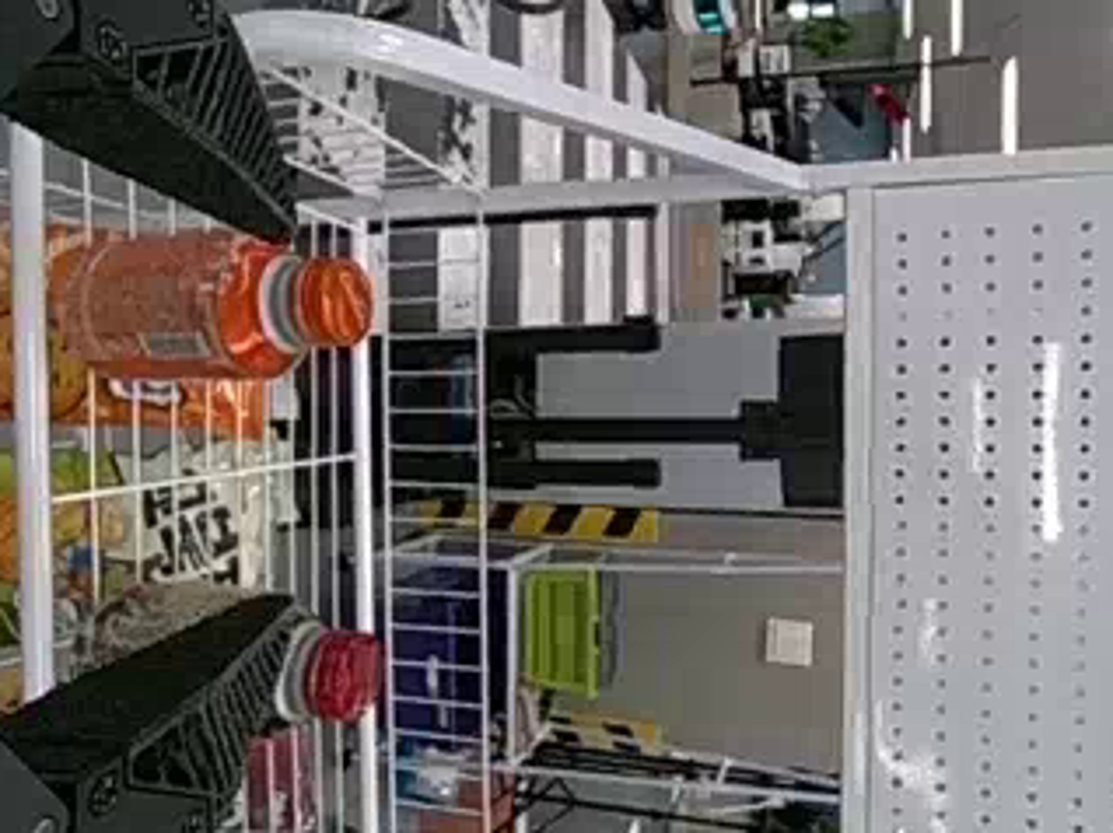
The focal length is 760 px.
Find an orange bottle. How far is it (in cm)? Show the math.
Position in the image: (197, 306)
Edges: (211, 232), (211, 376)
Size in pixels = 376 - 232 = 144 px
True size ≈ 6.1 cm
Depth = focal length * true size / size in pixels = 760 * 6.1 / 144 = 32.2 cm
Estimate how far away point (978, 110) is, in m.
5.851
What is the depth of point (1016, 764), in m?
0.450
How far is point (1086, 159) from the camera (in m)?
0.435
